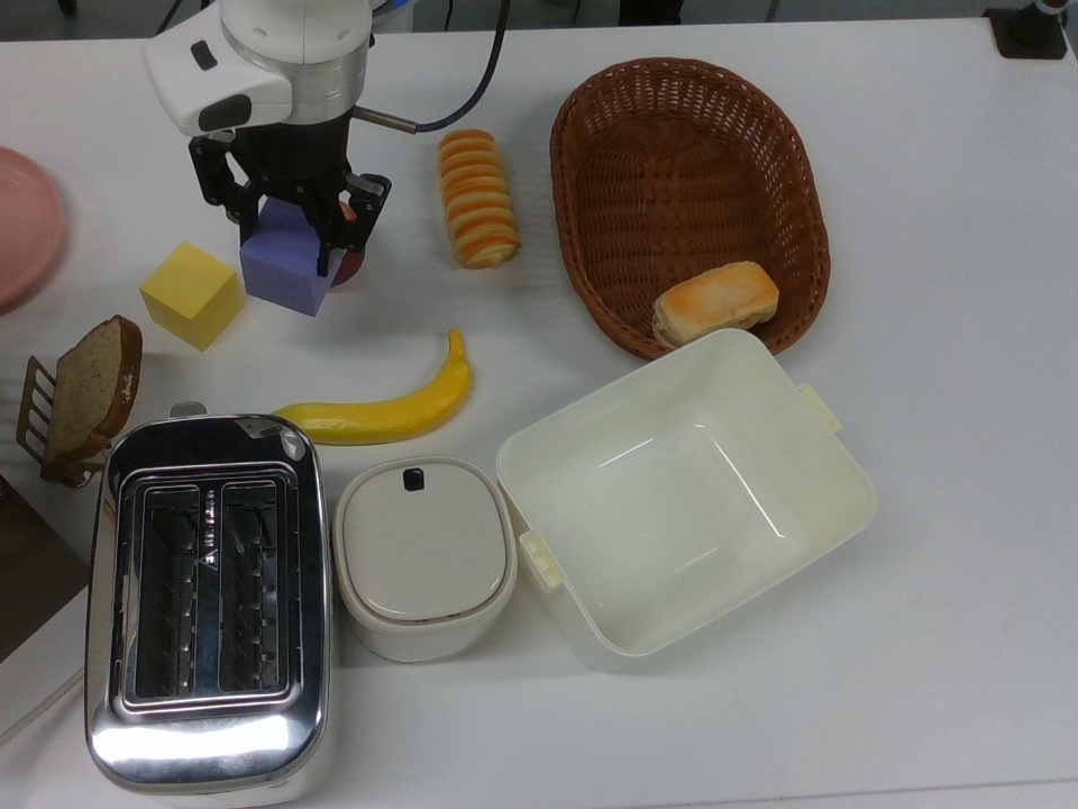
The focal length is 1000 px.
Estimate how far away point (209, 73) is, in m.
0.567
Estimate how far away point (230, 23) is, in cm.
56.1
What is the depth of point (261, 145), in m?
0.631
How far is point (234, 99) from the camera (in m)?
0.569
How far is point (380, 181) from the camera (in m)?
0.687
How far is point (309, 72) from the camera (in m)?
0.567
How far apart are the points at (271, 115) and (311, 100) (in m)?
0.025
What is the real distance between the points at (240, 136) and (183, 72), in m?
0.078
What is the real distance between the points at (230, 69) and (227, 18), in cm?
2.9
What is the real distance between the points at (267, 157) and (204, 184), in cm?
9.7
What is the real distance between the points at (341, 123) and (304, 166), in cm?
3.7
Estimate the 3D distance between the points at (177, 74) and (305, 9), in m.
0.088
